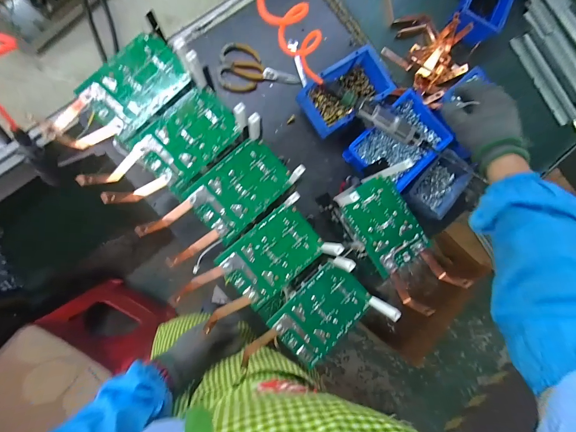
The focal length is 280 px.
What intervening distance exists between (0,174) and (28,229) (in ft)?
2.606

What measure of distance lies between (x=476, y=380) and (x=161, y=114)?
1.715 meters

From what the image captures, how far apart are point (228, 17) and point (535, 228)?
0.699m

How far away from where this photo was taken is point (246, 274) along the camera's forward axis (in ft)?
1.545

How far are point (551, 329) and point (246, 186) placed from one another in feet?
1.379

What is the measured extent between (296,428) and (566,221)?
360mm

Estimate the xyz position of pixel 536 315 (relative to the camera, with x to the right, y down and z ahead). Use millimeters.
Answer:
(253, 101, 282)

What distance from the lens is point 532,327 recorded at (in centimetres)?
27.3

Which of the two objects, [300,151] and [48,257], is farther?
[48,257]

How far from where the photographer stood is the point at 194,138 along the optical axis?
1.551 feet

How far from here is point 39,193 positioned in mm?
1123

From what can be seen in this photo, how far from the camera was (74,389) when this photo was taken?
2.440 feet

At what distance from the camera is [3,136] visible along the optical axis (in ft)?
1.899

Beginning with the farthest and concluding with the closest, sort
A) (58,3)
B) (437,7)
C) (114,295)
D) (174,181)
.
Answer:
1. (114,295)
2. (437,7)
3. (58,3)
4. (174,181)

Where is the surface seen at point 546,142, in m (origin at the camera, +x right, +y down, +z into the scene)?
(0.664, -0.190, 0.714)

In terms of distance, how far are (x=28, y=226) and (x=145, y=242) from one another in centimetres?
46.1

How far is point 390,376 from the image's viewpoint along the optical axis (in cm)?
135.4

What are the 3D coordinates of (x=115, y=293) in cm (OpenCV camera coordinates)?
(-70.2, 31.3, 112.3)

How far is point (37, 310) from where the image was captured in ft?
3.812

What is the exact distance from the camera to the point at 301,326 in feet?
1.571

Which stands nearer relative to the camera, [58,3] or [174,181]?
[174,181]

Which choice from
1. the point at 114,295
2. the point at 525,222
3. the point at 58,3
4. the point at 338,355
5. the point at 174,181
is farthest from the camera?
the point at 338,355

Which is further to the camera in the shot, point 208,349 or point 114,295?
point 114,295
